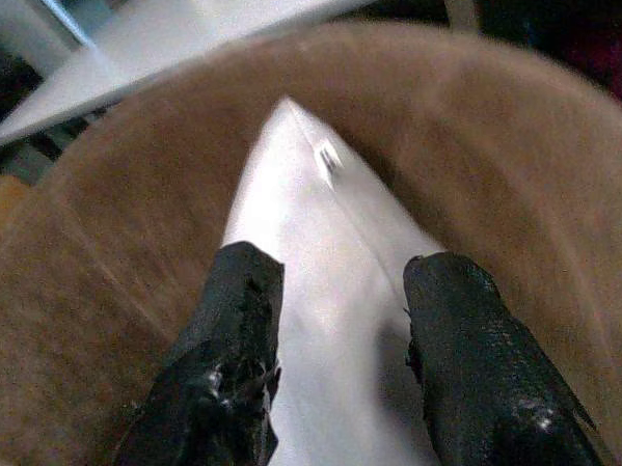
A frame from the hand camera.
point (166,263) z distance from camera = 45.7 cm
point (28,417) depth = 53.2 cm
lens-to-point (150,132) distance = 42.5 cm
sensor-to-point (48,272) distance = 50.7 cm
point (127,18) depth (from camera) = 89.1 cm
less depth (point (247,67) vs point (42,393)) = Point (247,67)
